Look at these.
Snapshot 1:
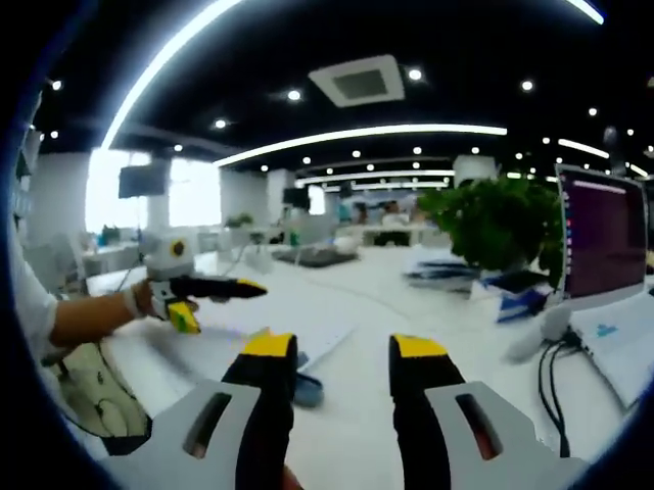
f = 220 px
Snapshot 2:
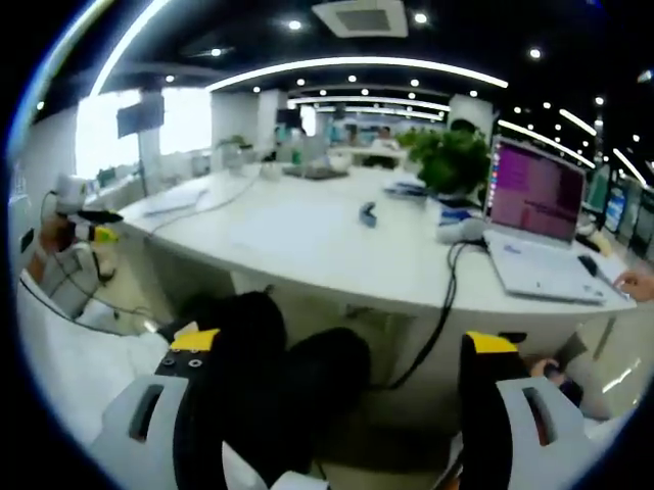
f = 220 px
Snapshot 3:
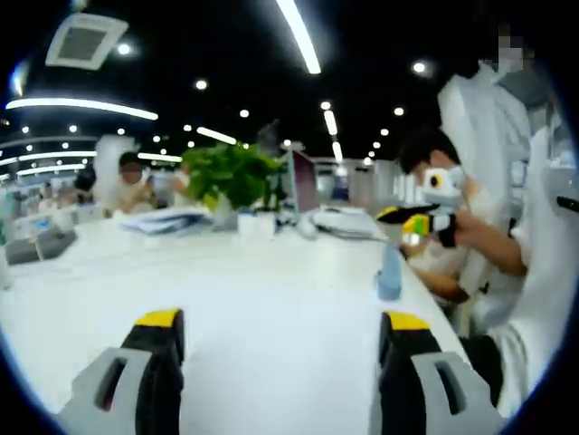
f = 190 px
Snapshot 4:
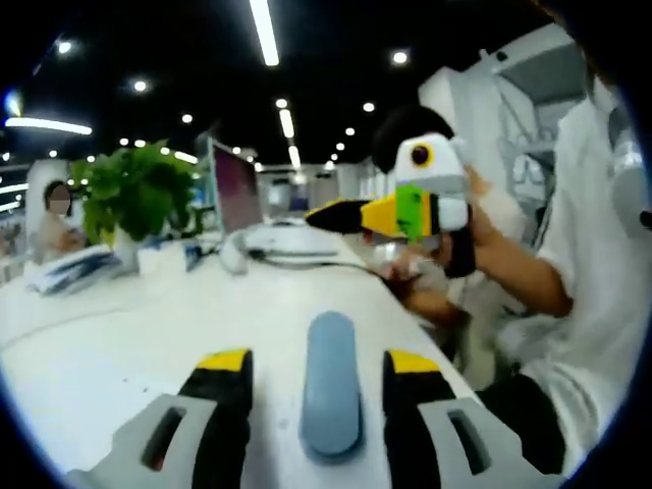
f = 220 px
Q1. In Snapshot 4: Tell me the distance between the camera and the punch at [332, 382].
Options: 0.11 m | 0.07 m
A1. 0.07 m

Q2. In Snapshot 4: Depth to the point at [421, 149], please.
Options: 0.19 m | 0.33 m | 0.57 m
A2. 0.19 m

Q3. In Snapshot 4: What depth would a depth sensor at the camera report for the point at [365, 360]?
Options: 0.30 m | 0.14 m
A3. 0.14 m

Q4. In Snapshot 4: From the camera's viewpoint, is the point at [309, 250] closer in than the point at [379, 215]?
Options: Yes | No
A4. No

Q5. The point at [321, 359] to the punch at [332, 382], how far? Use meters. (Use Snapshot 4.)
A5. 0.01 m

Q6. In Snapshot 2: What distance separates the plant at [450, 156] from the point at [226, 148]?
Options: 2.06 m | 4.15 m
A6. 4.15 m

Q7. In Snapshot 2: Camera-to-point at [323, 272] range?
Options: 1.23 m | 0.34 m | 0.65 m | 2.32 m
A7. 0.34 m

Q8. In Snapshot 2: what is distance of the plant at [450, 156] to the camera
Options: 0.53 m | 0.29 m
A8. 0.53 m

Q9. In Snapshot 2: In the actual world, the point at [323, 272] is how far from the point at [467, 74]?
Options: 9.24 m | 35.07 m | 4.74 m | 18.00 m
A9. 4.74 m

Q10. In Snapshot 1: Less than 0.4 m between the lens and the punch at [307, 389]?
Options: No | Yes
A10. Yes

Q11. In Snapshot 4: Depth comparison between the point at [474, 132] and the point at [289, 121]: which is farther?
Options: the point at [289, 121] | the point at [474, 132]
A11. the point at [289, 121]

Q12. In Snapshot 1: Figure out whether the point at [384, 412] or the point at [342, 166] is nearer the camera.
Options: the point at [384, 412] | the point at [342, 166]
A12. the point at [384, 412]

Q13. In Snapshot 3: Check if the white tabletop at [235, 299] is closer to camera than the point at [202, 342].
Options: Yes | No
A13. No

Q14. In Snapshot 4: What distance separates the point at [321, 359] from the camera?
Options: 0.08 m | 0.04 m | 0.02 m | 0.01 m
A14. 0.08 m

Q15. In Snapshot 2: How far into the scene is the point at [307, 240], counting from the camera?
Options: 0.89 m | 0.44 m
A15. 0.44 m

